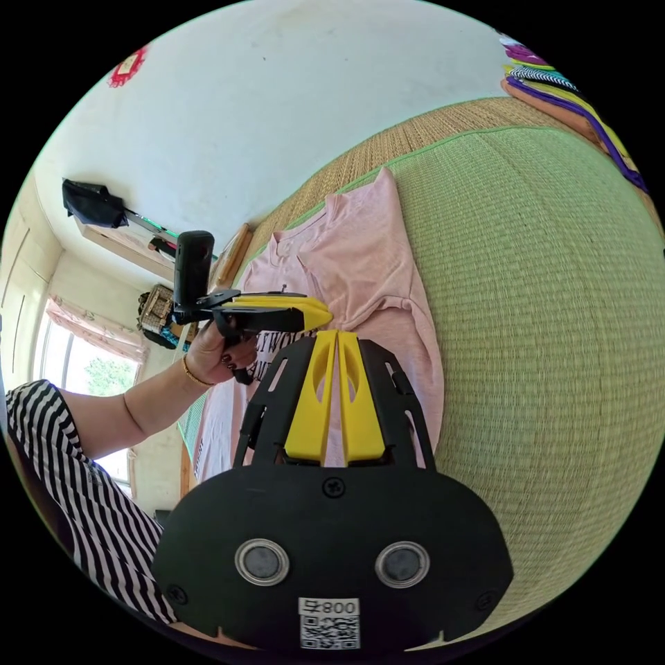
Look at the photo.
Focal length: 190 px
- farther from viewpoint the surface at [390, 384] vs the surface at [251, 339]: The surface at [251, 339].
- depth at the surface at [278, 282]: 13.0 in.
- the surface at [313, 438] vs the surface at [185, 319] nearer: The surface at [313, 438].
